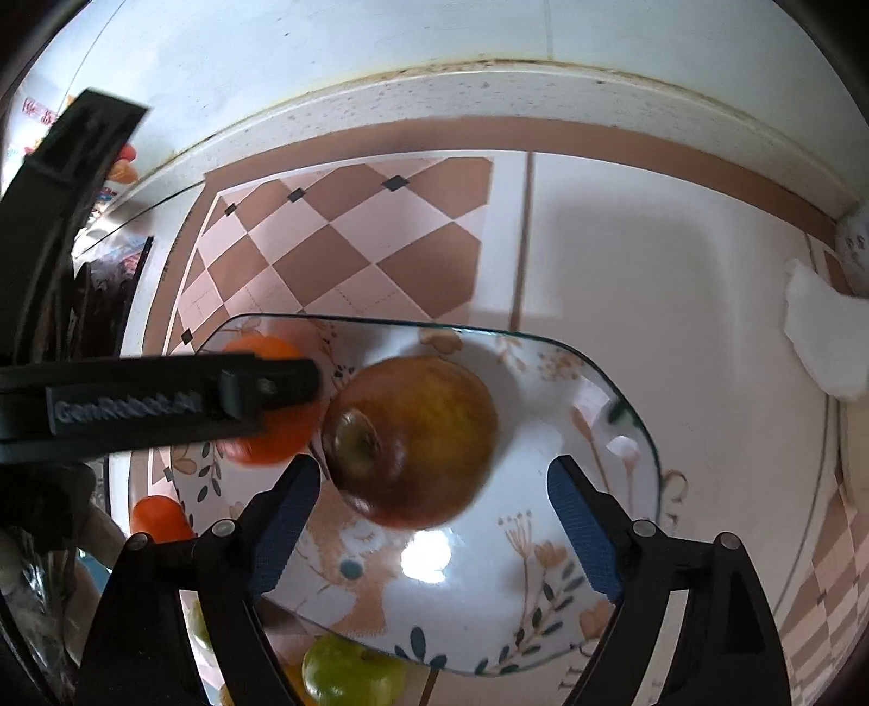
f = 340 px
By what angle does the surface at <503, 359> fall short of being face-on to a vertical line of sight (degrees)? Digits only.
35
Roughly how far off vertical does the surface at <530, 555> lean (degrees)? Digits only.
87
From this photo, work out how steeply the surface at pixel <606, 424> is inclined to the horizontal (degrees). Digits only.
40
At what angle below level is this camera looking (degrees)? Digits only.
71
